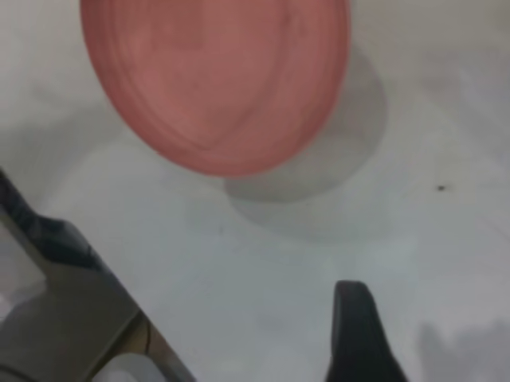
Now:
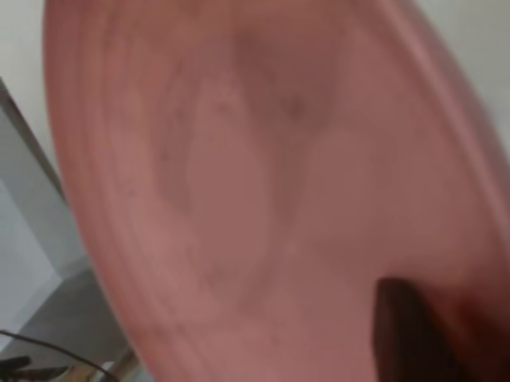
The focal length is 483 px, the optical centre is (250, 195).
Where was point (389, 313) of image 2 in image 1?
on the gripper
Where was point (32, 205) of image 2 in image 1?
out of view
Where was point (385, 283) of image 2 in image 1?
on the gripper
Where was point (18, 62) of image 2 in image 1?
out of view
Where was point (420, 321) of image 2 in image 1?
on the gripper
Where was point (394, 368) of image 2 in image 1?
on the gripper
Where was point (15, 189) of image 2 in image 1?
out of view
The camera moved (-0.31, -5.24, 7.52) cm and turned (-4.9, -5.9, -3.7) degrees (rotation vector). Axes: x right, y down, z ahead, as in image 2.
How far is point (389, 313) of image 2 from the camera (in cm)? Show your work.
Match in image 1: it moves with the camera, so can't triangulate
Estimated depth: about 10.8 cm
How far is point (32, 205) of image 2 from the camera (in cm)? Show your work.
Match in image 1: out of view, so can't triangulate
Estimated depth: about 84.2 cm
